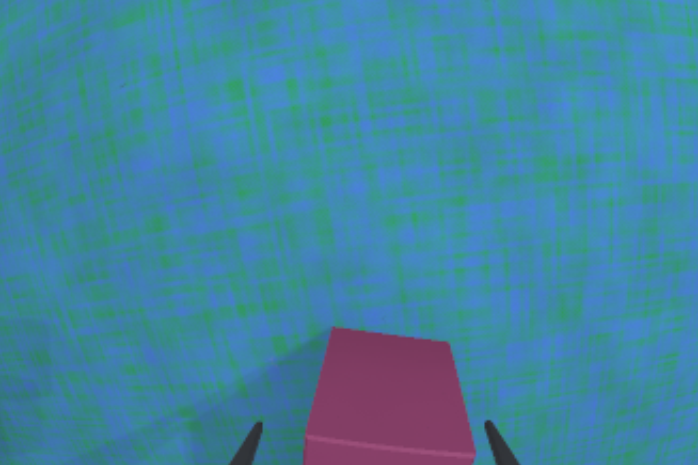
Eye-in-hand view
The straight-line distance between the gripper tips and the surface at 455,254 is 76 millimeters.
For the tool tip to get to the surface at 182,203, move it 80 millimeters to the left, 67 millimeters up and 54 millimeters forward.
